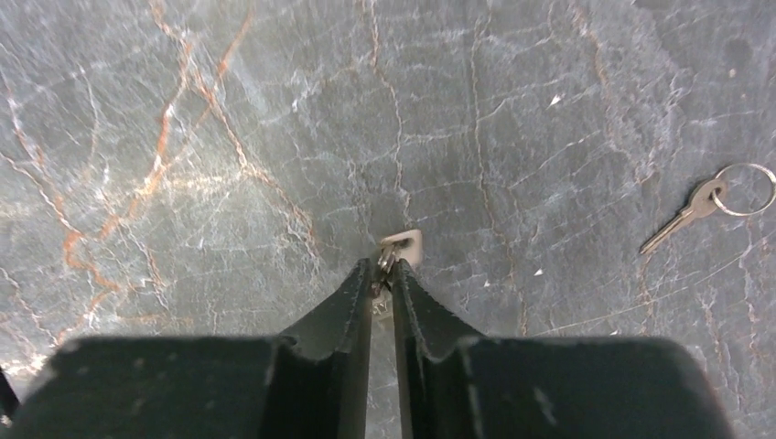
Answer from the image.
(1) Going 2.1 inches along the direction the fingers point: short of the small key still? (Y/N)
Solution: N
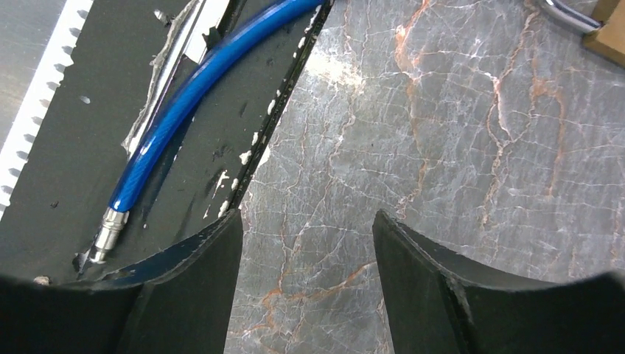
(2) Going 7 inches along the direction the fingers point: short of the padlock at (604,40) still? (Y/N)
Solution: N
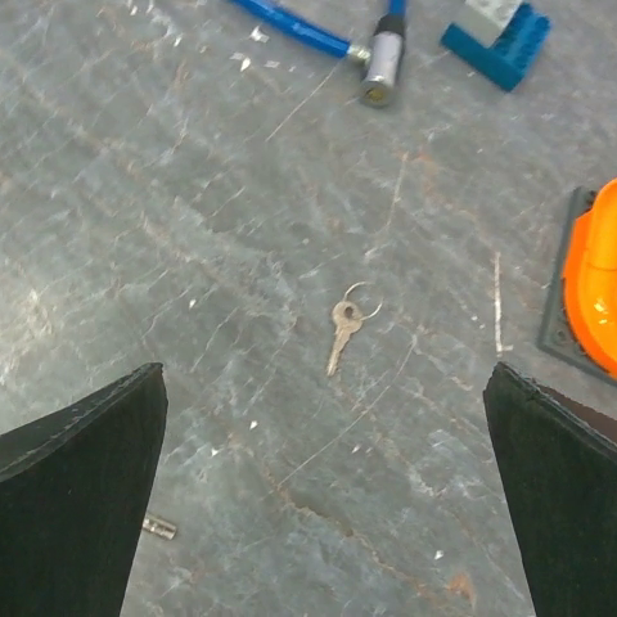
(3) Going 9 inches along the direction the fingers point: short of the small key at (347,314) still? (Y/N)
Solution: N
